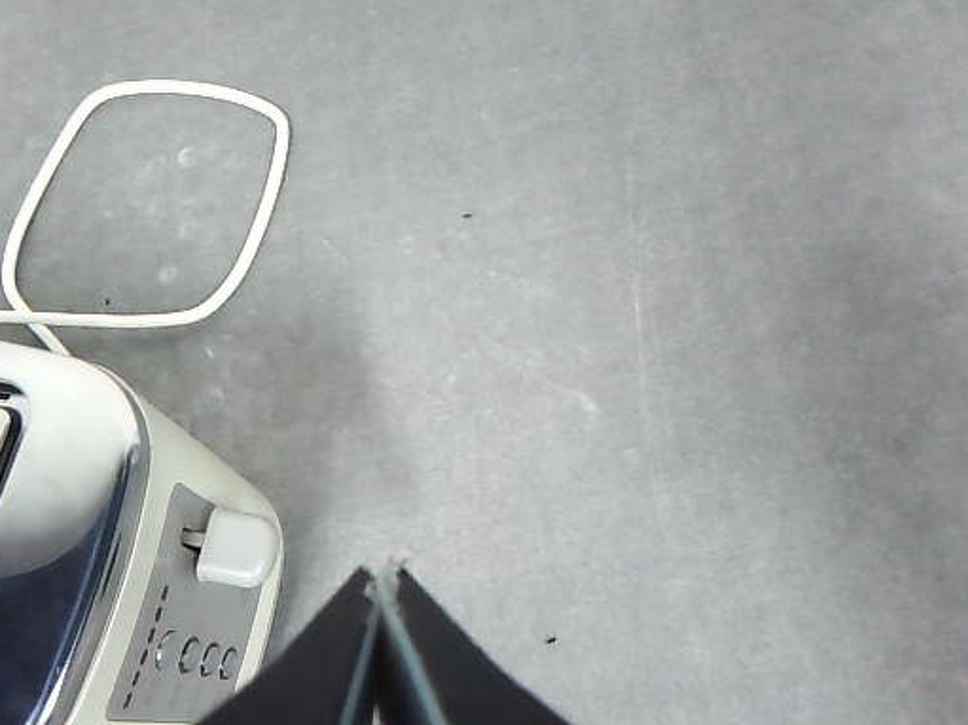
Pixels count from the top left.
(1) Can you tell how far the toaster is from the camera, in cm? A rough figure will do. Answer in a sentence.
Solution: The photo places the toaster at a depth of 28 cm.
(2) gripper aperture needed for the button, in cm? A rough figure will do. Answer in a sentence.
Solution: The button has a width of 3 cm.
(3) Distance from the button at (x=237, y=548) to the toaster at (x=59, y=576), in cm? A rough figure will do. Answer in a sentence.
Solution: The 3D distance between the toaster and the button comes to 6 cm.
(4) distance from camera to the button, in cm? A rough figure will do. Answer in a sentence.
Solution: The button appears at a camera distance of 31 cm.
